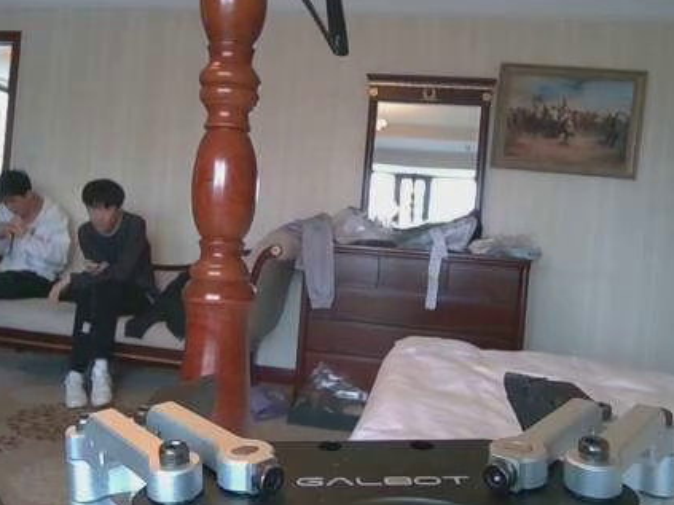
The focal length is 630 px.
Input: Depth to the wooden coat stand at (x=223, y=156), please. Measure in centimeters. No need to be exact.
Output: 74 cm
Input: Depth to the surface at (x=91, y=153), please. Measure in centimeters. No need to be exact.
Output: 403 cm
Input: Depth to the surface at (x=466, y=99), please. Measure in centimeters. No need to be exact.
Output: 364 cm
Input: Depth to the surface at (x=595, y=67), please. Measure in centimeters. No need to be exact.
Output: 357 cm
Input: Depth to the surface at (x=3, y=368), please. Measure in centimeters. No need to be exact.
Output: 350 cm
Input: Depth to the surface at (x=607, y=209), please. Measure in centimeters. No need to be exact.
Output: 357 cm
